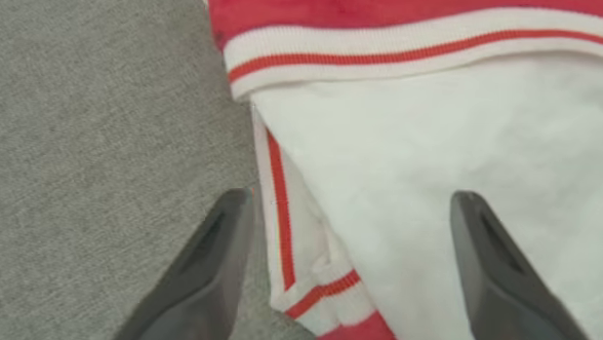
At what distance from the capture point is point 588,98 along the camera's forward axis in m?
0.145

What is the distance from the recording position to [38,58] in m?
0.196

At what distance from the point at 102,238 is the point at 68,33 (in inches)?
3.37

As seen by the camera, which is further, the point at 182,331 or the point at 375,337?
the point at 375,337

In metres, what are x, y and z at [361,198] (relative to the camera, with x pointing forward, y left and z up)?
(0.132, -0.016, -0.008)

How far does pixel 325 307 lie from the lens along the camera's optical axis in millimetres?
138

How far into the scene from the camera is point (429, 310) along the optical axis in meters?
0.128

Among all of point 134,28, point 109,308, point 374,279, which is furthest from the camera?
point 134,28

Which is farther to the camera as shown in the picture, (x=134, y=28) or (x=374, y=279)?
(x=134, y=28)

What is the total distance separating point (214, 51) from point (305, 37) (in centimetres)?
5.7

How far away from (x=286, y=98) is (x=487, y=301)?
0.256 ft

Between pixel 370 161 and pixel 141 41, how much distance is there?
0.108 m

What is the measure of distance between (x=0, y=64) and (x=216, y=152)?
0.095 m

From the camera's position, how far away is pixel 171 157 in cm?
17.3

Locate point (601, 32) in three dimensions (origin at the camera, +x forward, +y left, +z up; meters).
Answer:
(0.146, -0.091, 0.042)

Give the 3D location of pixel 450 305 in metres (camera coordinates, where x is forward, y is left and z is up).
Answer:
(0.129, -0.039, -0.035)

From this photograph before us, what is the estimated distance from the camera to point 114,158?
0.175 meters

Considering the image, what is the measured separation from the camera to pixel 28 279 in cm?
16.3

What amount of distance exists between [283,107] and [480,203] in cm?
6.1

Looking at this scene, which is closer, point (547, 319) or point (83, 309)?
point (547, 319)

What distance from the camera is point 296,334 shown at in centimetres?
15.0

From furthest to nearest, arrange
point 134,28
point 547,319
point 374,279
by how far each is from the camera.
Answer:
point 134,28 > point 374,279 > point 547,319

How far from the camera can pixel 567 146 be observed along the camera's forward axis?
142 mm
